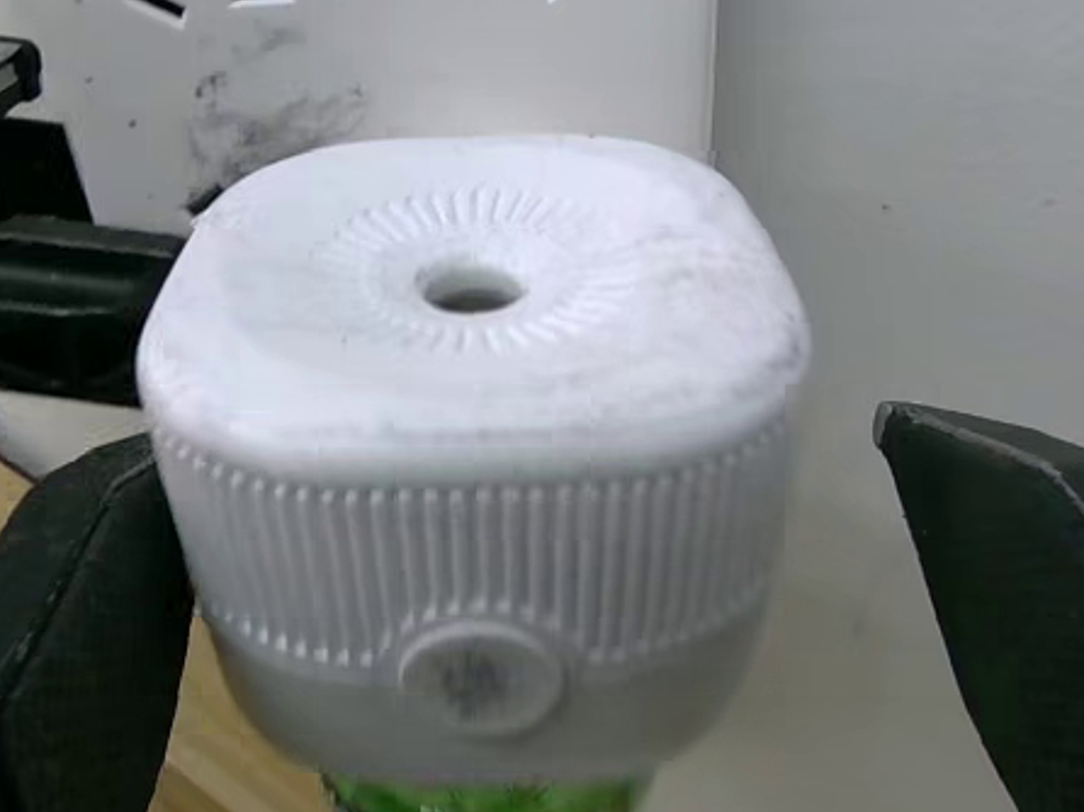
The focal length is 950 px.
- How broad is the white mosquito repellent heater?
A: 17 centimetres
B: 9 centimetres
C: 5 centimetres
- C
